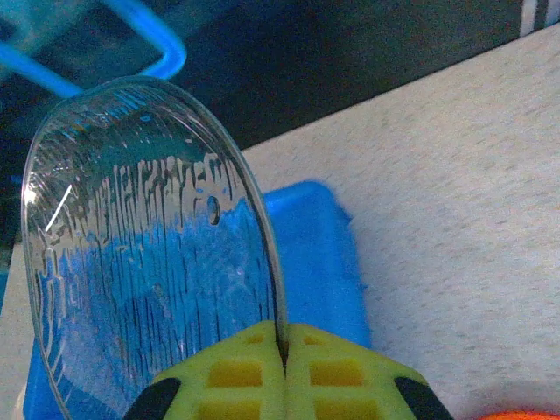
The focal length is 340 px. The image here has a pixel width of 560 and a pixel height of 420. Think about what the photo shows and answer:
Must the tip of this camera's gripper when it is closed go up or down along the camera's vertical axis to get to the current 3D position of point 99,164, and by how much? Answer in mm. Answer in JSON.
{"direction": "up", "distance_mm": 55}

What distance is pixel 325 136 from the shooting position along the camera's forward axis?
1.247 feet

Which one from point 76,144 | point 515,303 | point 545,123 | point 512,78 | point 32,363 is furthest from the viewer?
point 32,363

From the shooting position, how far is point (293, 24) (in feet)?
0.900

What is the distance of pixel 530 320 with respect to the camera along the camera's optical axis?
24.8cm

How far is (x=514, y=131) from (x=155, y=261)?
0.302 meters

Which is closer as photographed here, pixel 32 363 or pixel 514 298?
pixel 514 298

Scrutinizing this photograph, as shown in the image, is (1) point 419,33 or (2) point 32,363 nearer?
(1) point 419,33

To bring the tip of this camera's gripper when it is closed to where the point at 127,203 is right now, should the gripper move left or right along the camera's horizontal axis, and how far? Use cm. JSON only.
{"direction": "left", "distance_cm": 6.7}

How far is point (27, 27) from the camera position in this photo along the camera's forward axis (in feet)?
0.842

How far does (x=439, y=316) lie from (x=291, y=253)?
146 millimetres

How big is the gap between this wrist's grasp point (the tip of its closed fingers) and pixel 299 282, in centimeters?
24.9

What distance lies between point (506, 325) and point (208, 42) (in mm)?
323

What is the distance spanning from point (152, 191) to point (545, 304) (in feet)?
0.910

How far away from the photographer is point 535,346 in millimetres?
243

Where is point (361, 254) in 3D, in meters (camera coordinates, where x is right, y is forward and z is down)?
(0.076, 0.324, 0.038)

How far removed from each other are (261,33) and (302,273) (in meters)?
0.219

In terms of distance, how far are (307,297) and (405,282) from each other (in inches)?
3.61

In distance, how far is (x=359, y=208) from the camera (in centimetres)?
33.8

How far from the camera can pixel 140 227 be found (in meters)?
0.146

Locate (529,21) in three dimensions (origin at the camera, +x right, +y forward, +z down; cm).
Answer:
(21.2, 29.0, -16.4)

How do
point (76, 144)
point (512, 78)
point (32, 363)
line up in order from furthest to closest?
point (32, 363) → point (512, 78) → point (76, 144)

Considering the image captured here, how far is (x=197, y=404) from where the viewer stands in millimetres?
57

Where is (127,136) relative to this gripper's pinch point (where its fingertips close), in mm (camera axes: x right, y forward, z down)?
(-62, 42, -65)

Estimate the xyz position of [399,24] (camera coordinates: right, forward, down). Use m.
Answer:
(0.098, 0.282, -0.157)

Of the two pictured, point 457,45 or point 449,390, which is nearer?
point 449,390

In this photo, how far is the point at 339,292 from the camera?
225 mm
